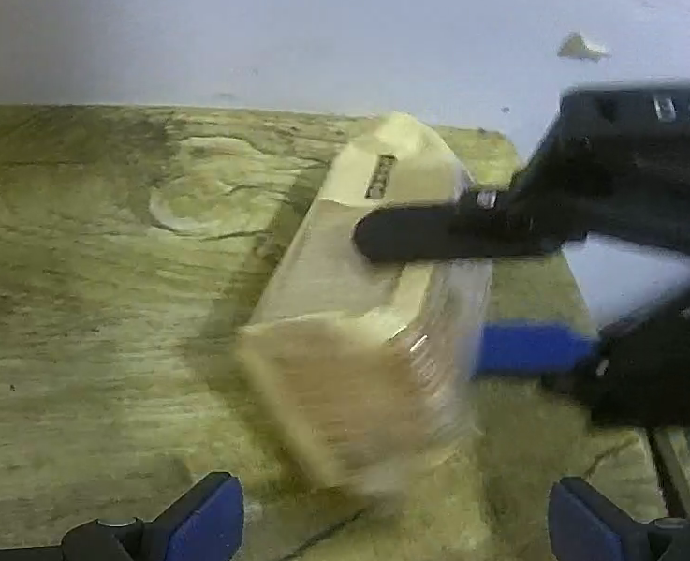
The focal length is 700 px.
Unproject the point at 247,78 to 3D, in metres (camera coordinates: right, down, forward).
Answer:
(-0.038, -0.079, 0.265)

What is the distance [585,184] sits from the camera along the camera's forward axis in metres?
0.164

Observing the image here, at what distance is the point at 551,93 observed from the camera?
329mm

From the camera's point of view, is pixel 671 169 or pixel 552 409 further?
pixel 552 409

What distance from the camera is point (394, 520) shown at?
0.704ft

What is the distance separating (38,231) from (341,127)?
0.136 m

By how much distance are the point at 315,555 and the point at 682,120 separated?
0.155 metres

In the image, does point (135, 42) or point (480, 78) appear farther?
point (480, 78)

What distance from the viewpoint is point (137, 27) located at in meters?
0.227

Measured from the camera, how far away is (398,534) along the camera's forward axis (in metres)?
0.213

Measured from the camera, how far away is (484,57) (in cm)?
29.5

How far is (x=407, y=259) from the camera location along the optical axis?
0.639ft

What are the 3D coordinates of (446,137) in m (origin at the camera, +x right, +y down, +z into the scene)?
(0.048, -0.069, 0.329)

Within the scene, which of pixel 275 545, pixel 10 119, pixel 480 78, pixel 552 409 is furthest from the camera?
pixel 480 78

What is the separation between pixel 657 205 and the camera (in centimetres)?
15.9

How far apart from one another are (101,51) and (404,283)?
0.448ft

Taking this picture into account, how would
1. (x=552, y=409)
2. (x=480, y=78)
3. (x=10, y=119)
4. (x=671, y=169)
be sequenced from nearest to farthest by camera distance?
(x=671, y=169), (x=10, y=119), (x=552, y=409), (x=480, y=78)

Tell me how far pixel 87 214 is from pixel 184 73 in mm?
68

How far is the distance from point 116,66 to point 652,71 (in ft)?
0.856

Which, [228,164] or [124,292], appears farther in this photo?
[228,164]

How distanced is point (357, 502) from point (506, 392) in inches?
3.11

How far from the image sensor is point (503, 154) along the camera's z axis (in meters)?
0.345

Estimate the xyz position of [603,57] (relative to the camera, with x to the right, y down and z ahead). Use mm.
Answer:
(123, -109, 313)
